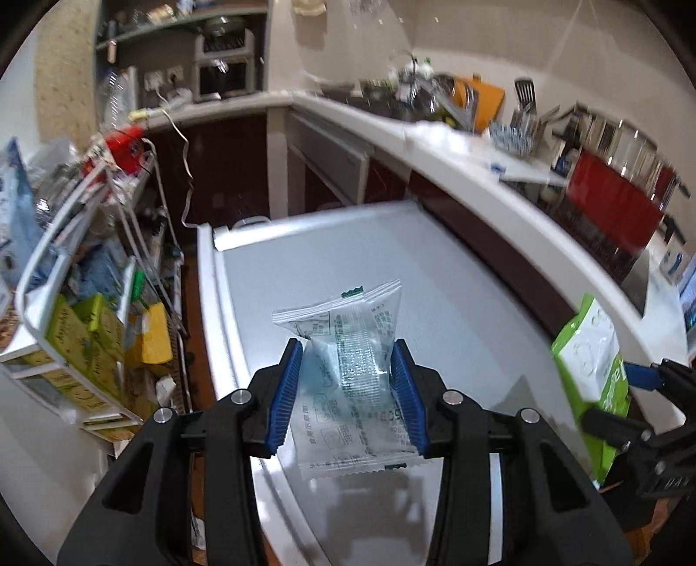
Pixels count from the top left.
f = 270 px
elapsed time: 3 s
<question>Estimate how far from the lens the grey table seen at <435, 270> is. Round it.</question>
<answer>35 cm</answer>
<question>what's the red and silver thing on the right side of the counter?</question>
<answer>It looks like a cooking pot with a red lower part and a shiny metal top.</answer>
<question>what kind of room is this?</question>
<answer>It looks like a kitchen.</answer>
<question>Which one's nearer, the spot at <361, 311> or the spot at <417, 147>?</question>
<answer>the spot at <361, 311></answer>
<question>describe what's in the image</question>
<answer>A gripper with blue-lined fingers holds a clear printed packet above a grey table in a cluttered kitchen, with a second gripper holding a green and white packet on the right.</answer>
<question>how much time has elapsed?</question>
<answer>3 s have elapsed.</answer>
